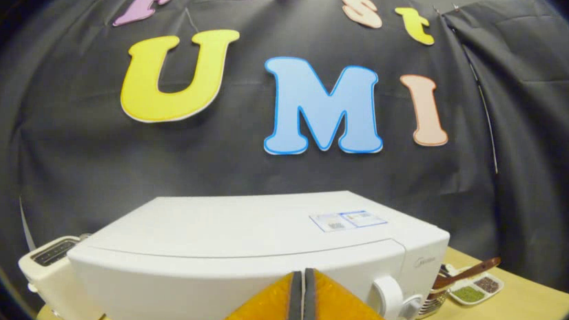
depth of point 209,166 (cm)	53.7
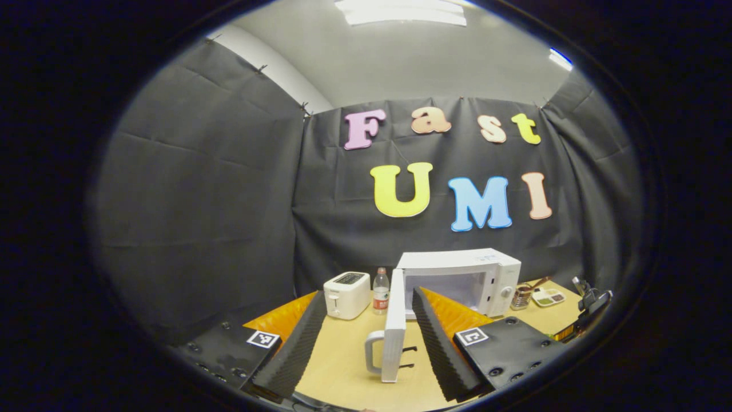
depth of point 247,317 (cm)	61.4
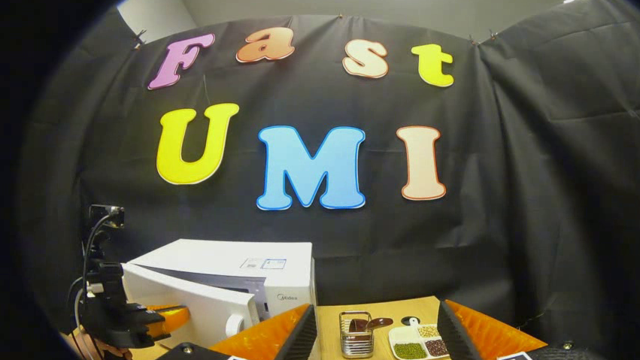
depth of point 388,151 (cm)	78.6
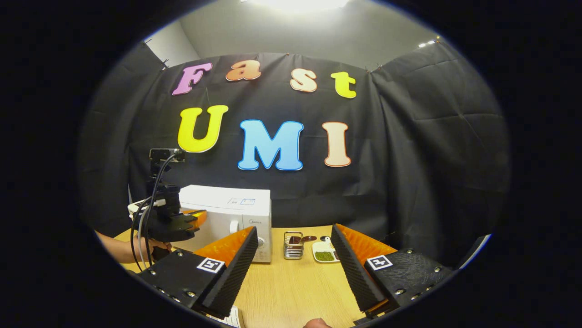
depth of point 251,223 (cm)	38.1
